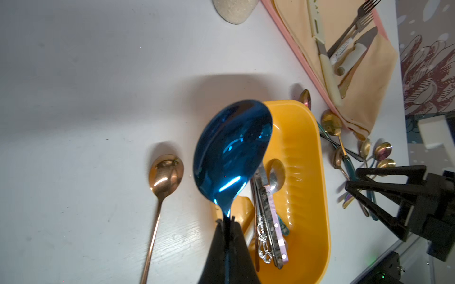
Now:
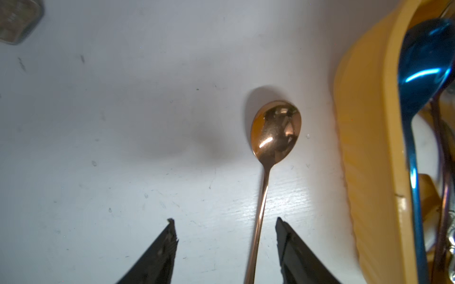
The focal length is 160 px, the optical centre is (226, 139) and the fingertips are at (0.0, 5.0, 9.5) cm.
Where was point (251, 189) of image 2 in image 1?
[146, 217]
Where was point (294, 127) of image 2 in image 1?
[177, 172]
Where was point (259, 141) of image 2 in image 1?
[154, 181]
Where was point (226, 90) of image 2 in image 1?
[132, 142]
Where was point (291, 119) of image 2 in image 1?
[175, 167]
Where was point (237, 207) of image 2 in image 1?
[134, 234]
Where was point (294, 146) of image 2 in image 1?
[179, 184]
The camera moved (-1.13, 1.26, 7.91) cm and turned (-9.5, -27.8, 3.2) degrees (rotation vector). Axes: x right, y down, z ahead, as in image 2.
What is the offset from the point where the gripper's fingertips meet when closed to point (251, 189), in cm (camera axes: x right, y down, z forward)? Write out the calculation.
Match in image 1: (146, 217)
Lens distortion: small
Corrected for the turn = (146, 217) rotated by (9.5, 27.8, -3.2) degrees = (235, 182)
Shift in x = 235 - 251 = -16 px
Pixels from centre = 235 - 226 = 9 px
Depth = (focal length * move right - pixels from centre * move ahead) / shift = (160 * (-1.13) - 9 * 7.91) / (-16) = (-180.8 - 71.19) / (-16) = -251.99 / (-16) = 15.7 cm
Right of the camera ≈ 2.4 cm
Down from the camera ≈ 4.6 cm
Offset = (right, down, depth) - fingertips = (2.4, 4.6, 15.7) - (0.0, 5.0, 9.5) = (2.4, -0.4, 6.2) cm
Between the fingers? no
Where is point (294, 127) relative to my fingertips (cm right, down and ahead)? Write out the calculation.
Match in image 1: (177, 172)
Lens distortion: small
Corrected for the turn = (177, 172) rotated by (9.5, 27.8, -3.2) degrees = (258, 144)
Shift in x = 258 - 294 = -36 px
Pixels from centre = 258 - 226 = 32 px
Depth = (focal length * move right - pixels from centre * move ahead) / shift = (160 * (-1.13) - 32 * 7.91) / (-36) = (-180.8 - 253.12) / (-36) = -433.92 / (-36) = 12.1 cm
Right of the camera = (x - centre x) * depth / focal length = (294 - 226) * 12.1 / 160 = 5.1 cm
Down from the camera = (y - centre y) * depth / focal length = (127 - 139) * 12.1 / 160 = -0.9 cm
Offset = (right, down, depth) - fingertips = (5.1, -0.9, 12.1) - (0.0, 5.0, 9.5) = (5.1, -5.9, 2.6) cm
Between the fingers? no
